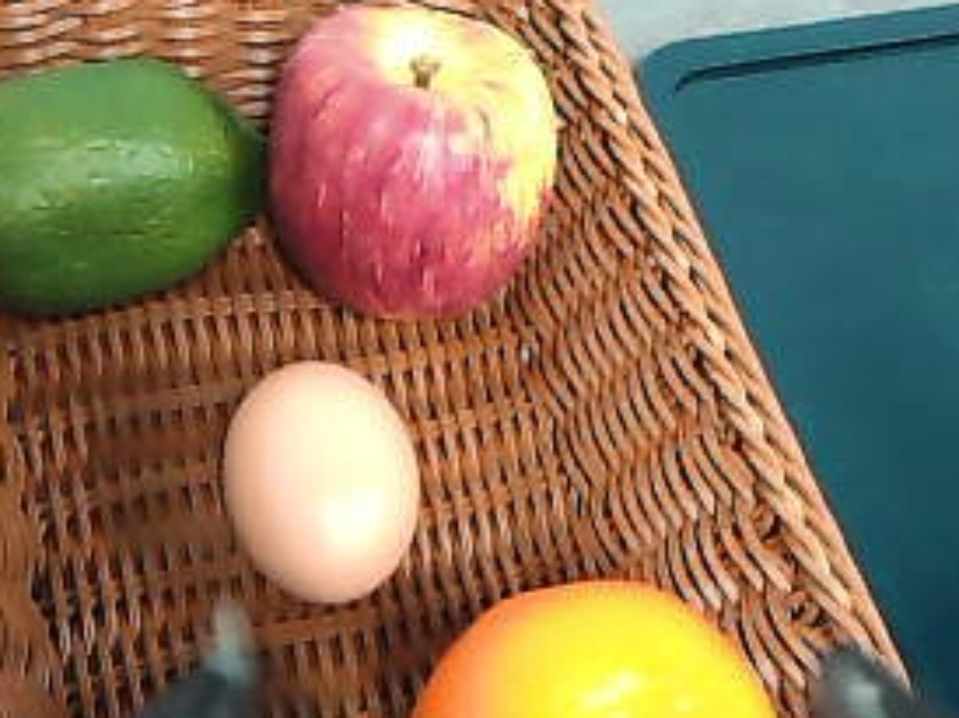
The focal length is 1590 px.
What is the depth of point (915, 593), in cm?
41.0
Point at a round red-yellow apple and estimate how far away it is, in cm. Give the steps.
Position in the image: (411, 159)
Edges: (413, 8), (413, 316)
Apparent size = 316 − 8 = 308 px
True size ≈ 7.4 cm
Distance = focal length × true size / apparent size = 1590 × 7.4 / 308 = 38.2 cm
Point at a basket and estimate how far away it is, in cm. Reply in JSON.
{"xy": [36, 548], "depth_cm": 36.1}
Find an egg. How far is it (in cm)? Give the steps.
Position in the image: (316, 467)
Edges: (320, 362), (320, 600)
Apparent size = 600 − 362 = 238 px
True size ≈ 5.4 cm
Distance = focal length × true size / apparent size = 1590 × 5.4 / 238 = 36.1 cm
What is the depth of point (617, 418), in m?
0.390
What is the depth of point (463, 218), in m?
0.369
